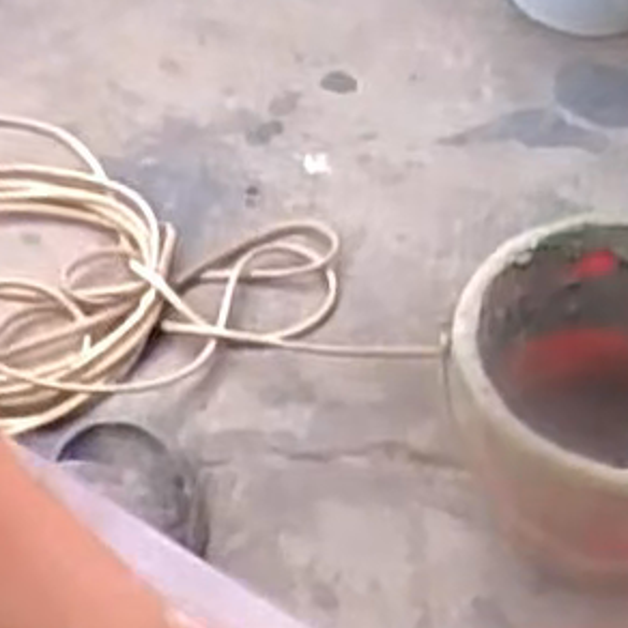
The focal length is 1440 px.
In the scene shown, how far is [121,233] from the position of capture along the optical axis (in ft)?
3.976

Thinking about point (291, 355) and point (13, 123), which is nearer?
point (291, 355)

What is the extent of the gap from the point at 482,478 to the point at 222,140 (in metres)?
0.432

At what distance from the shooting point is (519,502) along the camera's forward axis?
1.008 meters

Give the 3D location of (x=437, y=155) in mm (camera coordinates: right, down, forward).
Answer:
(111, -142, 1289)

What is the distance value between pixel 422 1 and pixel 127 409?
1.967ft

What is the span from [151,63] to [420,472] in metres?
0.534

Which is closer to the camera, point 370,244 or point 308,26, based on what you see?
point 370,244

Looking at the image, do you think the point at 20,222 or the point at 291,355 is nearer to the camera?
the point at 291,355

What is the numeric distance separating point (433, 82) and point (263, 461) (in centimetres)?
45.3

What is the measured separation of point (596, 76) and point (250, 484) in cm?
59.7

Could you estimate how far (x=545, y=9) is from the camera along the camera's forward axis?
1.405 m

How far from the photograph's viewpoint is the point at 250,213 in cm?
121.7

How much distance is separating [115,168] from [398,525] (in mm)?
459

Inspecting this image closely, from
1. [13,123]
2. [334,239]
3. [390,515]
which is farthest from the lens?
[13,123]

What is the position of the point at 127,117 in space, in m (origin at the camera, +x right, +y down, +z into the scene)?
(-0.169, -0.180, 1.338)

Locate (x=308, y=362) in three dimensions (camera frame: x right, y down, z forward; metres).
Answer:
(-0.004, 0.037, 1.106)

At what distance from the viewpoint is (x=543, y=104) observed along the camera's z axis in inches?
51.51

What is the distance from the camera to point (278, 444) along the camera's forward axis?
1074 millimetres

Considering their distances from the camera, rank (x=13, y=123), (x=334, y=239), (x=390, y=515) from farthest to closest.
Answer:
(x=13, y=123) > (x=334, y=239) > (x=390, y=515)

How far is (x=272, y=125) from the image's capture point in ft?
4.295

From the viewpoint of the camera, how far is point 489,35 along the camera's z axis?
1.377 meters

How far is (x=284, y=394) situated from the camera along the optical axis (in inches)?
43.16
